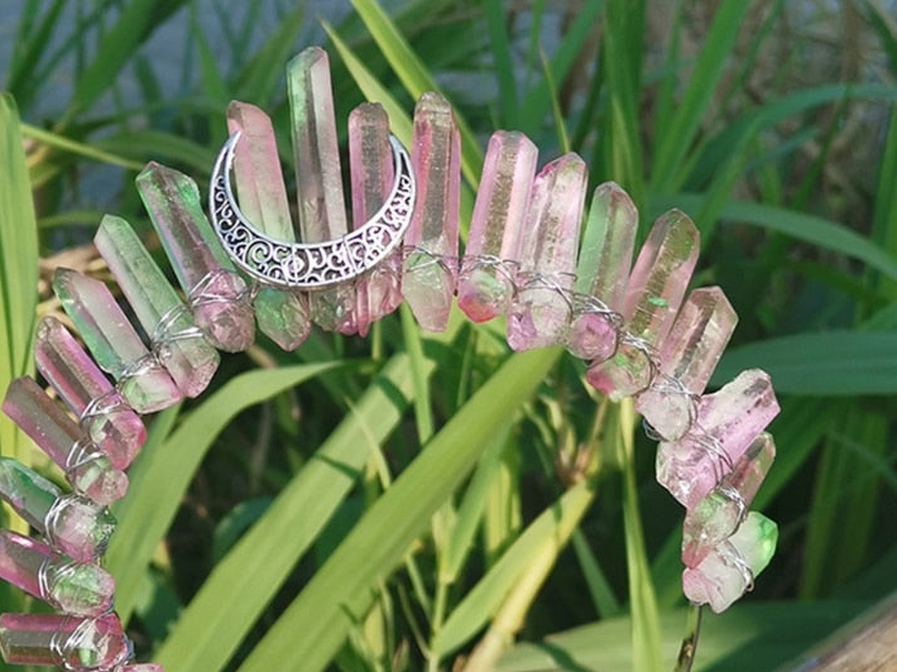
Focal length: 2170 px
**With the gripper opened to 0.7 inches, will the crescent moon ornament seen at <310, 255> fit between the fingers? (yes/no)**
no

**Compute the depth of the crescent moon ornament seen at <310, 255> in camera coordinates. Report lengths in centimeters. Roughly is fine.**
39 centimeters

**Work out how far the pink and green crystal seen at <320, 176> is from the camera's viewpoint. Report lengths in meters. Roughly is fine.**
0.39 meters

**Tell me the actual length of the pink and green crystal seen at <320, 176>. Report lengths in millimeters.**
52 millimeters

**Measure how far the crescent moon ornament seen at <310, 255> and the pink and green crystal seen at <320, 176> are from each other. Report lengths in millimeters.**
16 millimeters

